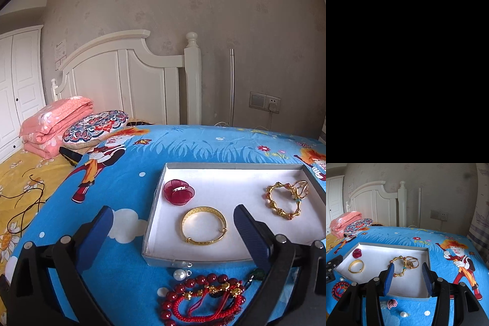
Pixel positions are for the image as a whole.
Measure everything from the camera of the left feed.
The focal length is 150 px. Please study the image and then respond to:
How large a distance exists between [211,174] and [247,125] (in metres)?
0.65

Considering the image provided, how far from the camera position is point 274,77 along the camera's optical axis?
21.17 inches

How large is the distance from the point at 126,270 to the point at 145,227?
0.07 metres

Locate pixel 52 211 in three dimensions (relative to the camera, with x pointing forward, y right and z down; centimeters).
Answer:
(22.8, -21.2, 9.0)

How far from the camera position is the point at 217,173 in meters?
0.26

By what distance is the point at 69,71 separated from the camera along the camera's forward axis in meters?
1.02

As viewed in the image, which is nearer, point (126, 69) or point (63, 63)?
point (126, 69)

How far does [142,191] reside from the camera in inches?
10.31

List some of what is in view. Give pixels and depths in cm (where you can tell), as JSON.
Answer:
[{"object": "blue cartoon-print cover", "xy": [199, 148], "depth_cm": 37.1}, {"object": "patterned cushion", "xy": [96, 128], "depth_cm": 63.9}, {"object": "shallow white tray", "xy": [234, 167], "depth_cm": 25.3}, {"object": "loose dark cord", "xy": [30, 205]}, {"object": "jointed gold bracelet", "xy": [283, 201]}, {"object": "plain gold bangle", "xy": [204, 224]}]

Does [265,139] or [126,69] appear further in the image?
[126,69]

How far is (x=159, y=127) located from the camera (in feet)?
1.58

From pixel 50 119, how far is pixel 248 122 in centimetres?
117.7

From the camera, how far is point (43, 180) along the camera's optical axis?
23.40 inches

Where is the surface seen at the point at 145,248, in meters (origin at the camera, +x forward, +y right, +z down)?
(0.139, -0.019, 0.086)

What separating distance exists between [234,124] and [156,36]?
2.277 feet

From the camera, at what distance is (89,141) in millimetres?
634

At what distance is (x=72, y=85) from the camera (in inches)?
42.87

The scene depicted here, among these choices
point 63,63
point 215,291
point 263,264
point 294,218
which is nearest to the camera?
point 263,264
